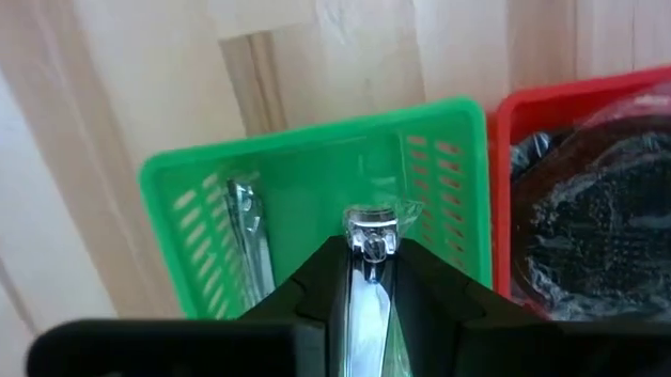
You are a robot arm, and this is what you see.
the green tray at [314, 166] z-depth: 16.7 centimeters
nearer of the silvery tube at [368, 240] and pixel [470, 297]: pixel [470, 297]
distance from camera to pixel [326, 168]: 16.8 centimeters
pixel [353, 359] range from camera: 10.3 centimeters
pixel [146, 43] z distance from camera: 14.7 centimeters
